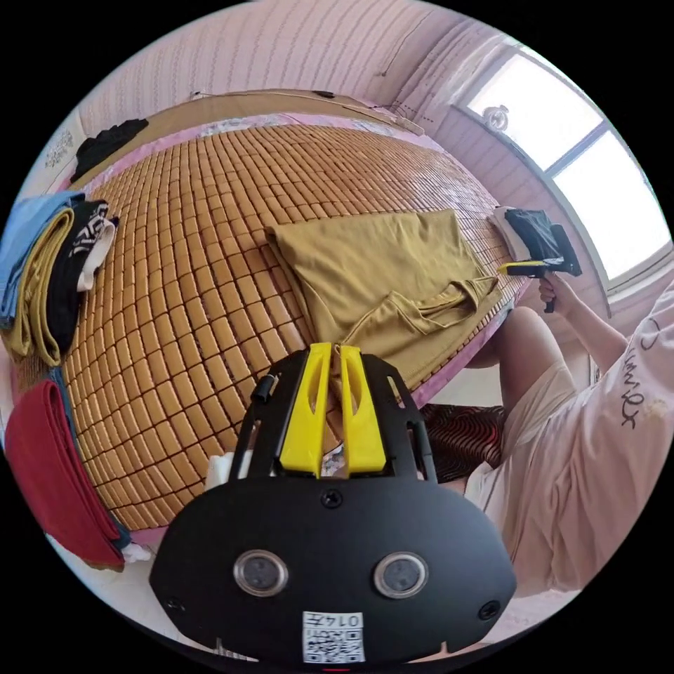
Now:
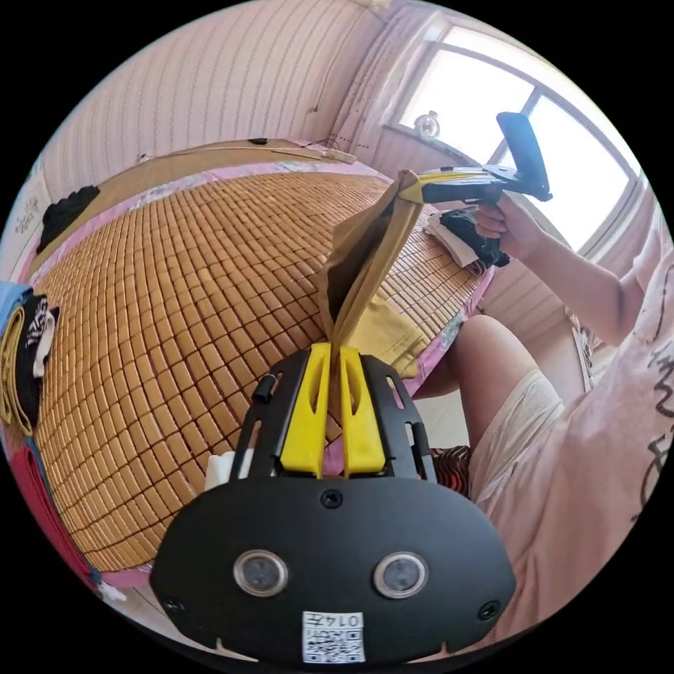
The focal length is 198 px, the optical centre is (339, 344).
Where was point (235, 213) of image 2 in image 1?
[332, 159]
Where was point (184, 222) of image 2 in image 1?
[280, 156]
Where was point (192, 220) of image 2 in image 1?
[287, 155]
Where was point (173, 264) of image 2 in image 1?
[281, 192]
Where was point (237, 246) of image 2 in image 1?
[345, 192]
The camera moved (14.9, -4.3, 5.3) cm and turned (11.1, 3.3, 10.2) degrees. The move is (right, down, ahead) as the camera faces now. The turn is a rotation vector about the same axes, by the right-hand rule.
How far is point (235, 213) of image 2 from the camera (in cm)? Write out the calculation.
Same point in image 1: (332, 159)
Lens distortion: too large to triangulate
Depth ~ 40.0 cm
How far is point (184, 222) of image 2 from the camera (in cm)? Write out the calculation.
Same point in image 1: (280, 156)
Lens distortion: too large to triangulate
Depth ~ 34.4 cm
